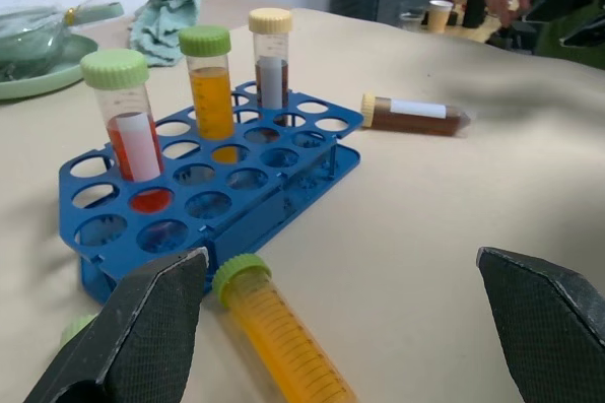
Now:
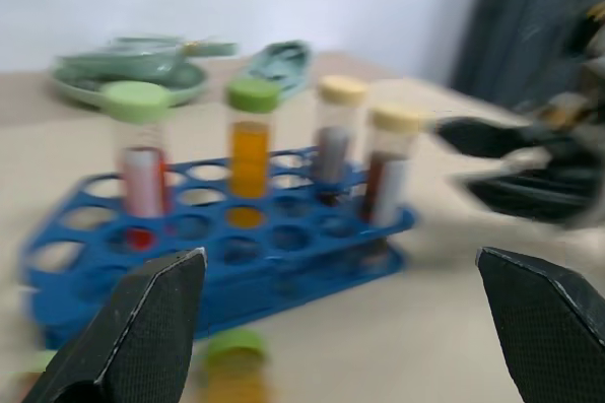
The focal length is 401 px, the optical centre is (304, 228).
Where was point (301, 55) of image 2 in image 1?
[190, 2]
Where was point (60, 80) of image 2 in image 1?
out of view
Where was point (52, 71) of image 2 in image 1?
out of view
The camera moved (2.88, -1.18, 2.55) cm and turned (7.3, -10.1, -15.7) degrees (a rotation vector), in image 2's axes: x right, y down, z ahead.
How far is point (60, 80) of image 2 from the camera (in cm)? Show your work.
Match in image 1: out of view, so can't triangulate
Estimated depth ≈ 48.6 cm
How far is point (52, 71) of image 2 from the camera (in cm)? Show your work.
Match in image 1: out of view, so can't triangulate
Estimated depth ≈ 48.9 cm
